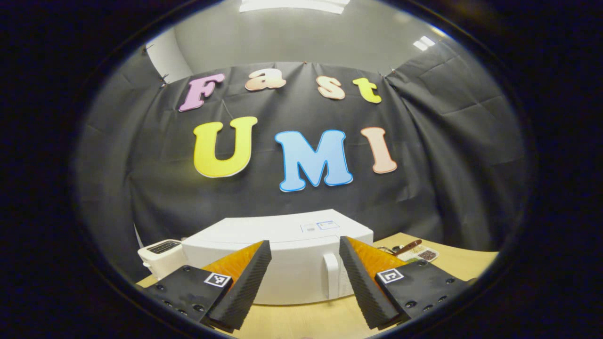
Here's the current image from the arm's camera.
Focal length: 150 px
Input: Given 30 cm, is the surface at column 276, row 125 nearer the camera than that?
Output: Nope
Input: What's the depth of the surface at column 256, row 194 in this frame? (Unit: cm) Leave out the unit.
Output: 64.1
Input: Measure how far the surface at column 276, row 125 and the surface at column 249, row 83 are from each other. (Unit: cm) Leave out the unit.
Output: 47.1
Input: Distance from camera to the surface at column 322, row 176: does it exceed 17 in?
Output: Yep
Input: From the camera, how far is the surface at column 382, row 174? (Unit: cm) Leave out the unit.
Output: 74.9
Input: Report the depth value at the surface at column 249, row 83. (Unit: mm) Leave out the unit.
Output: 807
